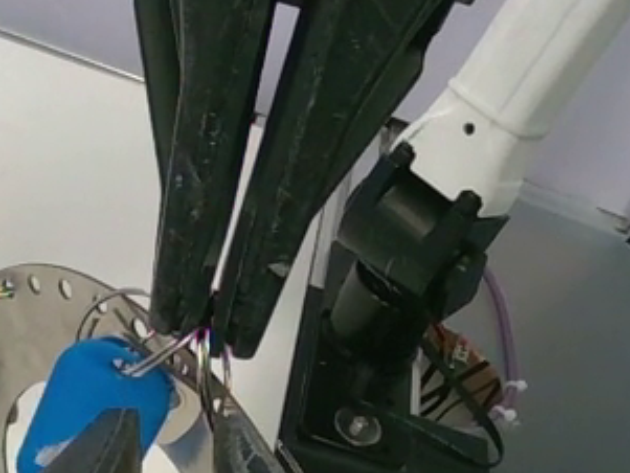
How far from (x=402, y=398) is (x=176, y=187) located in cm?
47.8

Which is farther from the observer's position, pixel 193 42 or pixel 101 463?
pixel 193 42

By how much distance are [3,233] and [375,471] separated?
289 mm

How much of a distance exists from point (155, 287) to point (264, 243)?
0.064ft

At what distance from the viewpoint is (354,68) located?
133mm

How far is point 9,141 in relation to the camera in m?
0.668

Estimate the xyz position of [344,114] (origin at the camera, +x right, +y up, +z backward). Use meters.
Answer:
(0.004, 0.017, -0.134)

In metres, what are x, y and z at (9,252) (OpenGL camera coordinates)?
(-0.201, -0.010, -0.579)

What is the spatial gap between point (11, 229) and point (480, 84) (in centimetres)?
31.4

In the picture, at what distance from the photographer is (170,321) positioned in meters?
0.143

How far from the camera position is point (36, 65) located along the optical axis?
0.756m

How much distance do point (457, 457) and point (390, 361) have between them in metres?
0.074

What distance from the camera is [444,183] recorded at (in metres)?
0.516

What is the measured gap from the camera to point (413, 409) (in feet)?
1.959

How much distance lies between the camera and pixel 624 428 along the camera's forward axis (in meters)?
0.661

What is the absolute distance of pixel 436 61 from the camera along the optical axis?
83.0 cm

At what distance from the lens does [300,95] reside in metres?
0.134

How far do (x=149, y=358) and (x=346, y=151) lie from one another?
0.046 metres

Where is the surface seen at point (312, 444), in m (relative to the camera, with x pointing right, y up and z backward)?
(-0.002, -0.125, -0.540)
